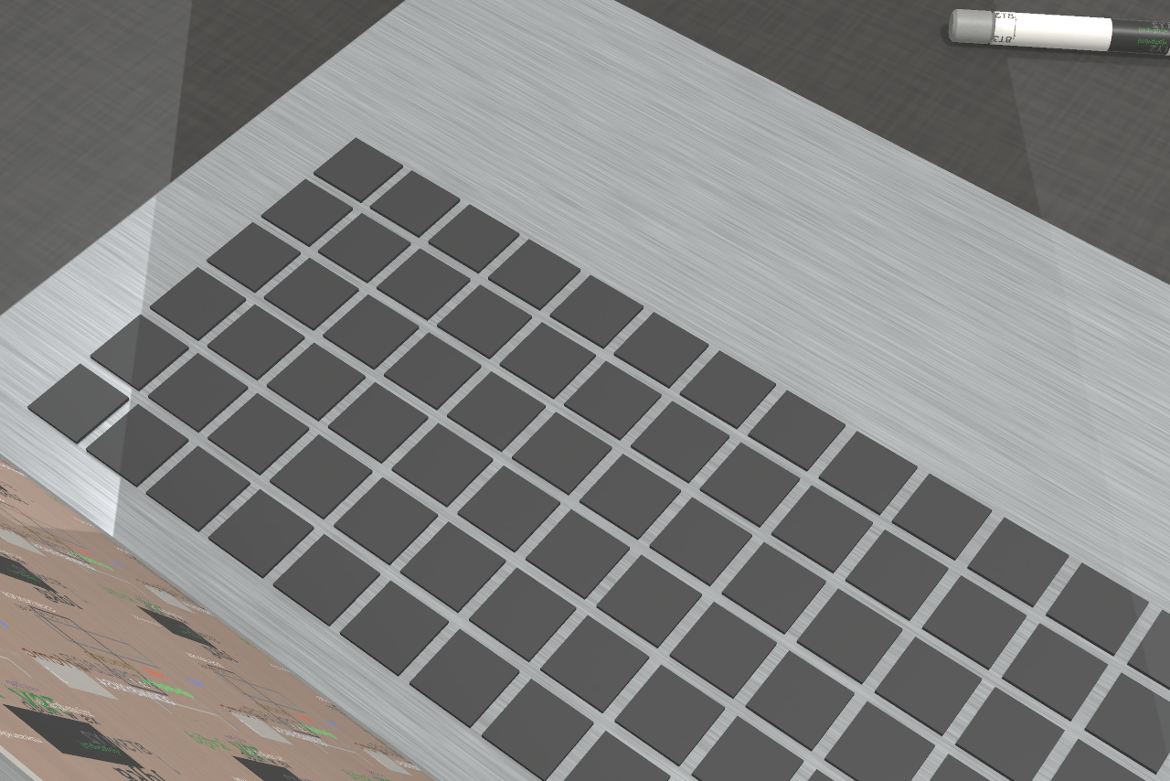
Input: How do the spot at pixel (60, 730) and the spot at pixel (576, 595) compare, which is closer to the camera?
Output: the spot at pixel (60, 730)
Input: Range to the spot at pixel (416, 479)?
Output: 0.392 m
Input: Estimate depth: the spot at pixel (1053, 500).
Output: 0.393 m
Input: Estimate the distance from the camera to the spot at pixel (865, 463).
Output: 0.397 m
